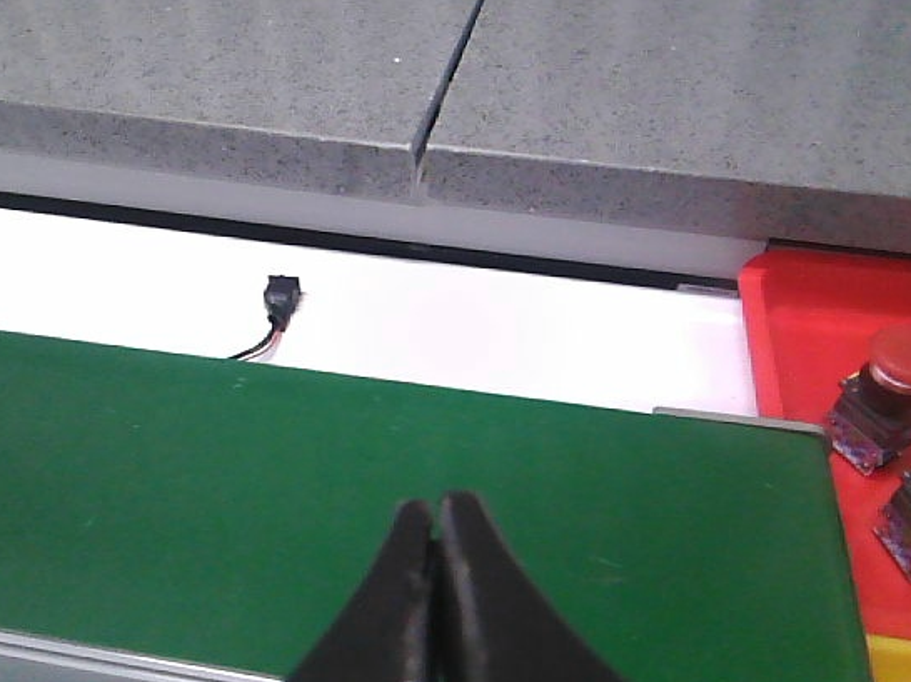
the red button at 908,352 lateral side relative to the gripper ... Right
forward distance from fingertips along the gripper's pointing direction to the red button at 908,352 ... 0.27m
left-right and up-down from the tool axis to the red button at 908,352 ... 0.22m to the right, 0.07m down
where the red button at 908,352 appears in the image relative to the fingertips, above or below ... Above
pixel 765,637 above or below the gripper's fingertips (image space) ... Below
